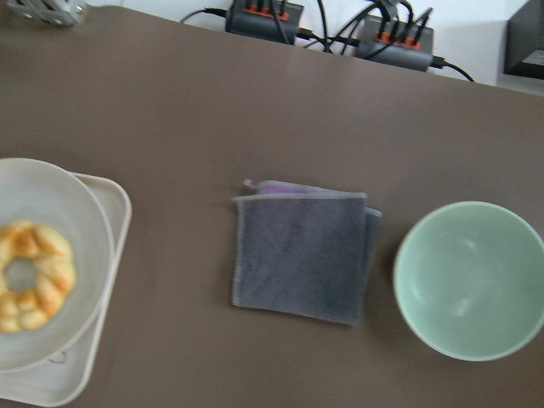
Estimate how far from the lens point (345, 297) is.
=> 382 millimetres
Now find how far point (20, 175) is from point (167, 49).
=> 196 millimetres
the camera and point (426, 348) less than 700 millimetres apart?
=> yes
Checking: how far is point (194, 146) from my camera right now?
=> 405 millimetres
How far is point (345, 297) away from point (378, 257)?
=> 51 millimetres
